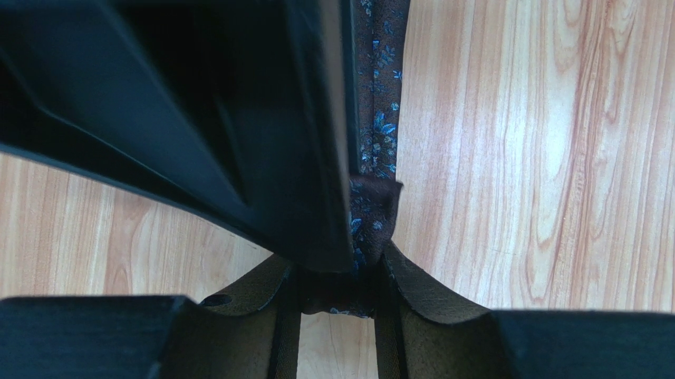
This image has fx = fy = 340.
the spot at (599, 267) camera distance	0.146 metres.
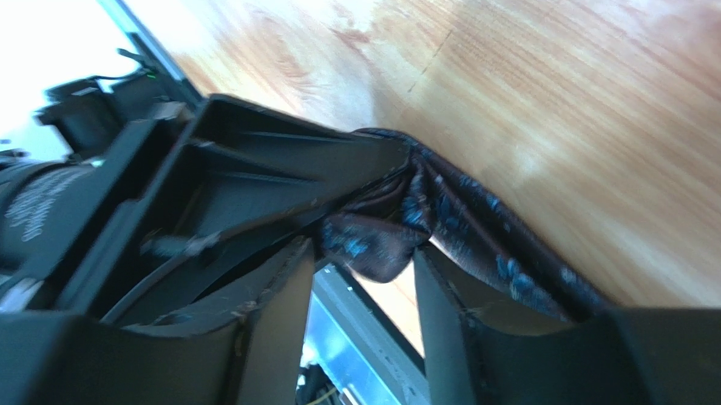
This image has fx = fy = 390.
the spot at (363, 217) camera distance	0.139 metres.
